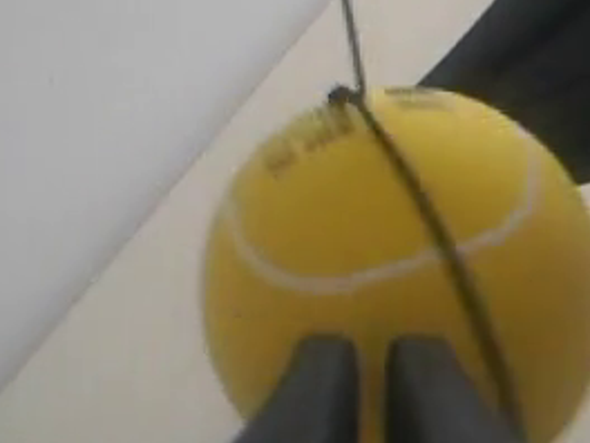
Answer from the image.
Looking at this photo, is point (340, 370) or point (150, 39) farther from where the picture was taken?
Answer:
Point (150, 39).
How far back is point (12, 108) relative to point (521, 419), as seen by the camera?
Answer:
33.9 cm.
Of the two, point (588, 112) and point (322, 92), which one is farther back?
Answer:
Point (322, 92).
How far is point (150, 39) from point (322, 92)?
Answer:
12.6 cm.
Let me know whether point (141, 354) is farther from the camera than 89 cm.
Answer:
No.
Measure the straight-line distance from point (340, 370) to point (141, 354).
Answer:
38.5 cm.
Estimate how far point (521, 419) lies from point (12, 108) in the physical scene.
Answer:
37.4 cm.
